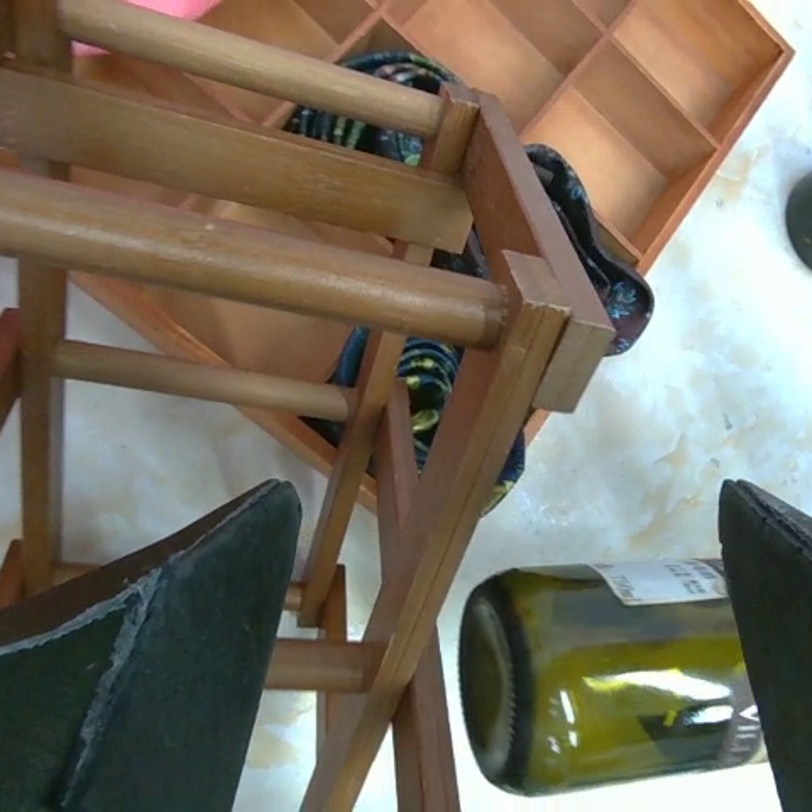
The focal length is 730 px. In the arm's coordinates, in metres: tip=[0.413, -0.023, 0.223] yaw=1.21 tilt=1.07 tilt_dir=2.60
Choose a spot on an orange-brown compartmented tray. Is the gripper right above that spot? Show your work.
Orange-brown compartmented tray: pixel (630, 80)
Going straight down, the gripper lands at: (364, 519)
Gap right in the picture ~ 0.125 m
Gap up in the picture ~ 0.231 m
Picture right, in the arm's axes = (cos(yaw), sin(yaw)) = (cos(1.21), sin(1.21)) = (0.353, 0.936)
Picture up, in the arm's axes = (-sin(yaw), cos(yaw)) = (-0.936, 0.353)
Move = gap right * picture right + gap up * picture up = 0.125 * (0.353, 0.936) + 0.231 * (-0.936, 0.353) = (-0.172, 0.199) m
Goal = tip + move = (0.413, -0.023) + (-0.172, 0.199) = (0.241, 0.176) m
Length of the move = sqrt((-0.172)**2 + 0.199**2) = 0.263 m
Lined up (within 0.02 m)? 0.263 >= 0.02, so no
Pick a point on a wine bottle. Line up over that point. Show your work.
Wine bottle: pixel (606, 694)
Going straight down, the gripper lands at: (364, 519)
Gap right in the picture ~ 0.057 m
Gap up in the picture ~ -0.054 m
Picture right, in the arm's axes = (cos(yaw), sin(yaw)) = (cos(1.21), sin(1.21)) = (0.353, 0.936)
Picture up, in the arm's axes = (-sin(yaw), cos(yaw)) = (-0.936, 0.353)
Move = gap right * picture right + gap up * picture up = 0.057 * (0.353, 0.936) + (-0.054) * (-0.936, 0.353) = (0.071, 0.034) m
Goal = tip + move = (0.413, -0.023) + (0.071, 0.034) = (0.484, 0.011) m
Length of the move = sqrt(0.071**2 + 0.034**2) = 0.079 m
Lined up before moving (within 0.02 m)? 0.079 >= 0.02, so no
